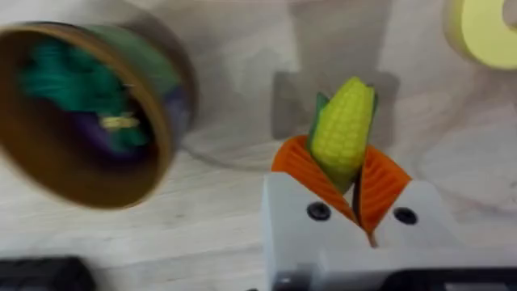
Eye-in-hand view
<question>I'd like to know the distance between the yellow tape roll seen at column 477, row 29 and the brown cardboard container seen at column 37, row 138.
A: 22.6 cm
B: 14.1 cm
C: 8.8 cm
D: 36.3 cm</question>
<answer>D: 36.3 cm</answer>
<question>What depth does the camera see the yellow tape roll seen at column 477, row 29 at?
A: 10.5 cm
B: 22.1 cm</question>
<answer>B: 22.1 cm</answer>
